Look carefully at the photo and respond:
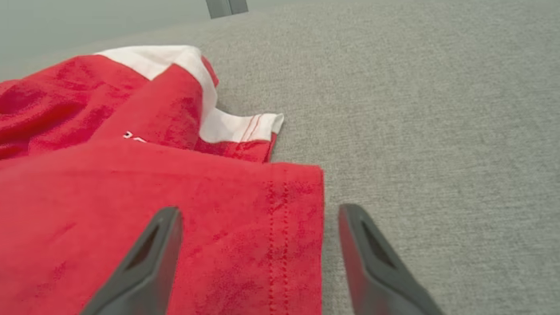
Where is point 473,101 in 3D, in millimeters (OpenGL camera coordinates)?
(105, 30, -226)

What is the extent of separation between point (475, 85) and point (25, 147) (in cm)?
27.7

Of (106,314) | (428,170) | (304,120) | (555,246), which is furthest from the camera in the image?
(304,120)

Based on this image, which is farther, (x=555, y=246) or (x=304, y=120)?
(x=304, y=120)

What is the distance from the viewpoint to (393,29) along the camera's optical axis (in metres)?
0.308

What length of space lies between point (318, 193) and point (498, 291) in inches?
2.94

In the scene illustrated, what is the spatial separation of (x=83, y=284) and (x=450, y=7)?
0.323 metres

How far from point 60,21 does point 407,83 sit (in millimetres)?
721

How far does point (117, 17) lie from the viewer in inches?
28.63

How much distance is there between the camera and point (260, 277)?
0.137 m

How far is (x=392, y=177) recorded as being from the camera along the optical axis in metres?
0.192

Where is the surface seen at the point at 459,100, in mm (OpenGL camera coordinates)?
(98, 31, -228)

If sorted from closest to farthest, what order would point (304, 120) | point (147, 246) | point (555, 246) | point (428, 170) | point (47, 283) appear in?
1. point (147, 246)
2. point (47, 283)
3. point (555, 246)
4. point (428, 170)
5. point (304, 120)

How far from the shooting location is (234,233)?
0.142 metres

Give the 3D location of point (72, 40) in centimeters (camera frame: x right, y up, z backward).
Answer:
(-40.4, 23.0, -75.2)

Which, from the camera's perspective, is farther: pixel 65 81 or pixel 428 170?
pixel 65 81

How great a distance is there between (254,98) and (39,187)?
0.465 ft

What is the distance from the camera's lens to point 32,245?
14.0 cm

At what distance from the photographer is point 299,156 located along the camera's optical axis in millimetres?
211

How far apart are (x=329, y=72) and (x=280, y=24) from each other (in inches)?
4.30

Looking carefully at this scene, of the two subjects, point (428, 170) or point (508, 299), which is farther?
point (428, 170)

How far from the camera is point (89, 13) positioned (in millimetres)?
720

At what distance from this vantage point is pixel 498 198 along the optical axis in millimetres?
177
